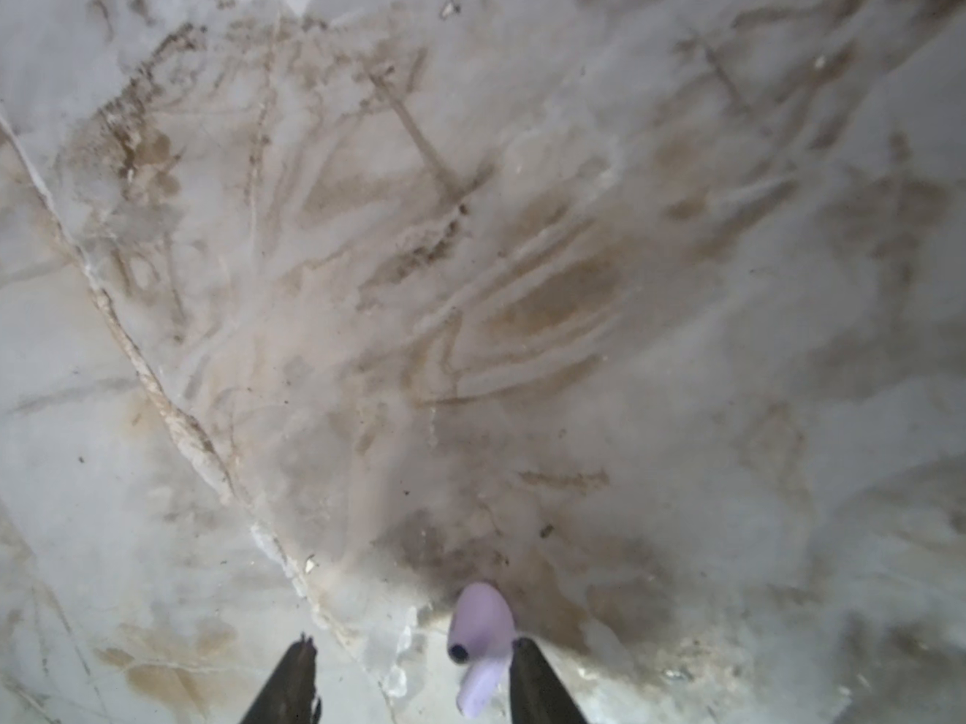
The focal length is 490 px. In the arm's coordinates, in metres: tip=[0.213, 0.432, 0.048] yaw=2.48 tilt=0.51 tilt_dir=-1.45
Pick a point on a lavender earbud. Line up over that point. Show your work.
Lavender earbud: pixel (484, 624)
Going straight down, the gripper lands at: (448, 595)
Offset right in the image ≈ 0.011 m
Offset up in the image ≈ 0.001 m
Image right, in the arm's axes = (cos(yaw), sin(yaw)) = (cos(2.48), sin(2.48)) = (-0.789, 0.614)
Image up, in the arm's axes = (-sin(yaw), cos(yaw)) = (-0.614, -0.789)
Move = offset right × image right + offset up × image up = 0.011 × (-0.789, 0.614) + 0.001 × (-0.614, -0.789) = (-0.009, 0.006) m
Target = tip + move = (0.213, 0.432) + (-0.009, 0.006) = (0.204, 0.438) m
Distance to move = √((-0.009)² + 0.006²) = 0.011 m
Lined up before the move (within 0.02 m)? 0.011 < 0.02, so yes
